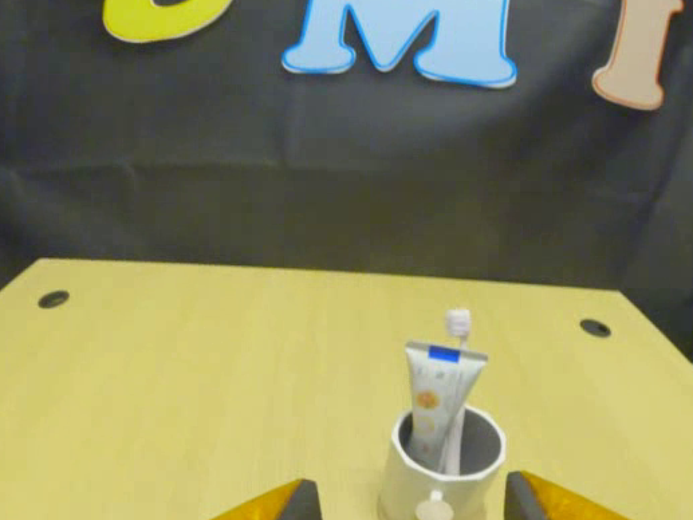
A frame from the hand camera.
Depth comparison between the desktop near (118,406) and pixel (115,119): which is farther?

Pixel (115,119).

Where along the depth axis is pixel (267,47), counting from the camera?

Roughly 22.1 inches from the viewpoint.

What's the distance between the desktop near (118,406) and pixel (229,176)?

About 16.8 inches apart.

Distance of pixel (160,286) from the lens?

It's about 24.6 inches away.

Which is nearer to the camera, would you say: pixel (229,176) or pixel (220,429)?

Pixel (220,429), I think.

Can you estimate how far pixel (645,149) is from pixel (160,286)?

I'd say 31.7 inches.

